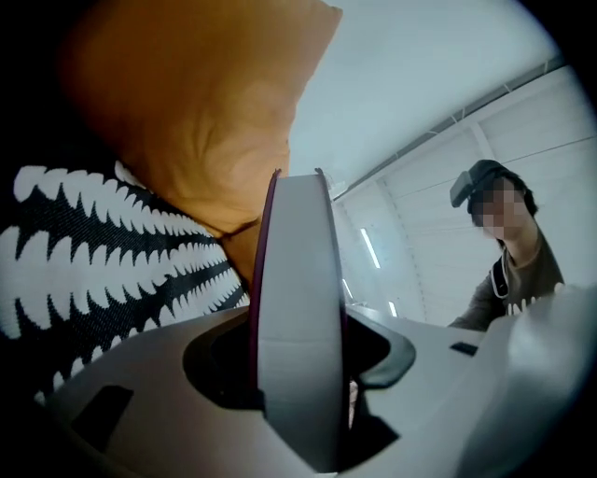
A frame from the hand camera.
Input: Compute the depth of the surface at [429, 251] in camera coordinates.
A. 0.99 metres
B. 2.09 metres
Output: B
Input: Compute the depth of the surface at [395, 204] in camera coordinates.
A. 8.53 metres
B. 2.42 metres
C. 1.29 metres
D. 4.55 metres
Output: B
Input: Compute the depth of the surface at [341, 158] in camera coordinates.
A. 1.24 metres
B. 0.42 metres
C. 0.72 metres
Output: A
